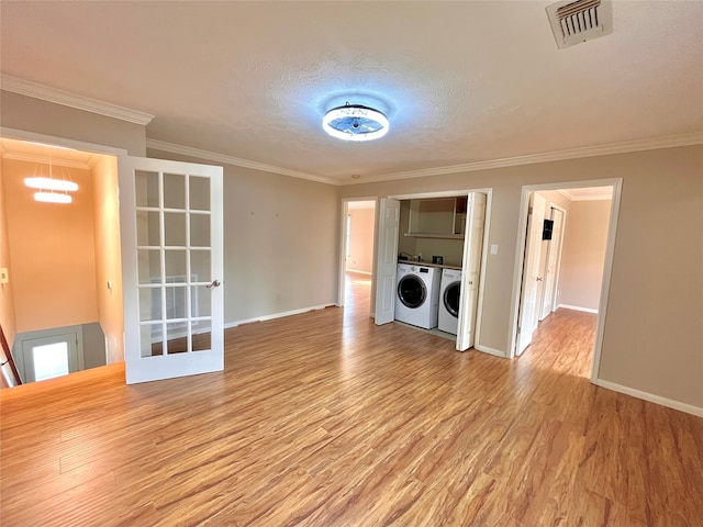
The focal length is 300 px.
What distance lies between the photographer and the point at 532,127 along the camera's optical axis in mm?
2553

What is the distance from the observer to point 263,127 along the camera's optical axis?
282cm

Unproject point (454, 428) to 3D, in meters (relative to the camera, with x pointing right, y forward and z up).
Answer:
(0.80, 2.31, -1.28)

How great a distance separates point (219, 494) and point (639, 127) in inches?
158

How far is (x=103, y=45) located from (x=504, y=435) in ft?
11.8

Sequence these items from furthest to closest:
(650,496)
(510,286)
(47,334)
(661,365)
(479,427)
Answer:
(47,334) > (510,286) > (661,365) > (479,427) > (650,496)

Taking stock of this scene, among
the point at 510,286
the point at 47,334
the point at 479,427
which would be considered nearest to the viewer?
the point at 479,427

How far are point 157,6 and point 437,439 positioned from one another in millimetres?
2986

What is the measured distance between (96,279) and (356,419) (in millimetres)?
5038

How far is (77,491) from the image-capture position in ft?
5.32

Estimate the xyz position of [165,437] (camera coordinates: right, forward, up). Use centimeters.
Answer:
(-130, 207, -121)

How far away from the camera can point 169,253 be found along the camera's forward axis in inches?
140

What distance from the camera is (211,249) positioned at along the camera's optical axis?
9.68ft

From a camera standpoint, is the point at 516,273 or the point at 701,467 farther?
the point at 516,273

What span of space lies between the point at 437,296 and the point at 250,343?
9.26ft

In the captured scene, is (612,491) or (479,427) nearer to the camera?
(612,491)

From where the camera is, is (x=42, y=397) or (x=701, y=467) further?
(x=42, y=397)

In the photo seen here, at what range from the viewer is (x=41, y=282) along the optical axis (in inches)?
172

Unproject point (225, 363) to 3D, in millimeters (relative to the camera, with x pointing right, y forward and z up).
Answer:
(-1367, 3234, -1092)

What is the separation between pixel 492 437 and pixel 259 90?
303 cm

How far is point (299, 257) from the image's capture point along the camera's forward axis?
206 inches

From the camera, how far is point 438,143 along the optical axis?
10.1 feet

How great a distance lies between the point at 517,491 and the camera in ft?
5.75
